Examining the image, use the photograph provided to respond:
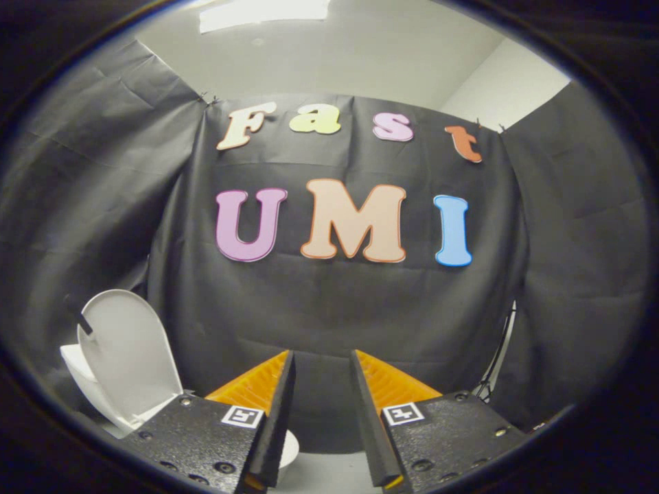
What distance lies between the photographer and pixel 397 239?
718mm

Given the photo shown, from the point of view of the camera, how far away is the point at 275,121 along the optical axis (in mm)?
858

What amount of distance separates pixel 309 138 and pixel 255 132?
271 millimetres

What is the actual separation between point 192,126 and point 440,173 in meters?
1.268

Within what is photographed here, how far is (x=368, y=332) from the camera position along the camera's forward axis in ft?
2.184

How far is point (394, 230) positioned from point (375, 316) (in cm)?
33.5

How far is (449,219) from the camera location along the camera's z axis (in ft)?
2.377

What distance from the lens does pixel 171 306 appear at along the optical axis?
0.703 m

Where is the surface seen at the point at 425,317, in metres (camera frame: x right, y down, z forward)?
(0.326, 0.270, 0.661)

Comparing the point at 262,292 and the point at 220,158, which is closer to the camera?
the point at 262,292

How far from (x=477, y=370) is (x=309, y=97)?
1.674 metres

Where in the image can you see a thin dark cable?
[500,356]

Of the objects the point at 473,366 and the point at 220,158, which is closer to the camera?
the point at 473,366

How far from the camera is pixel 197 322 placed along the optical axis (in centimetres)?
69.8

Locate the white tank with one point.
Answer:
(73,362)

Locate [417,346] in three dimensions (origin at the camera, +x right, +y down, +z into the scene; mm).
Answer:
(303, 386, 640)

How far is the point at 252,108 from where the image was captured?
883mm

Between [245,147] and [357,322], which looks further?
[245,147]

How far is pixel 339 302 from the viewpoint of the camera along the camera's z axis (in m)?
0.693

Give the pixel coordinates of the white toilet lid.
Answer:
[125, 356]
